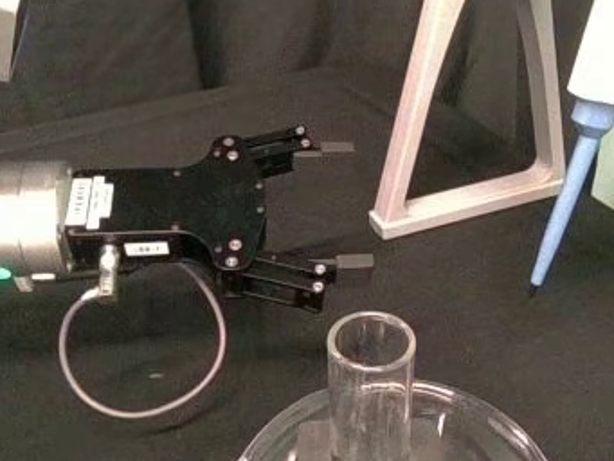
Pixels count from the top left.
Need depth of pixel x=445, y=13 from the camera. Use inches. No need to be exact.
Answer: 18
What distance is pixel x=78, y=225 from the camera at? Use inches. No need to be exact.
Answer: 13
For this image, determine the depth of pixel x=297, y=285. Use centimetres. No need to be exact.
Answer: 35
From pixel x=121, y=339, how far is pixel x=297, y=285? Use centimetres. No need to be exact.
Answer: 15
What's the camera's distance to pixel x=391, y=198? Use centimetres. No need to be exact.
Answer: 52
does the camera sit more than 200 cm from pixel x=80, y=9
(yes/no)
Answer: No.
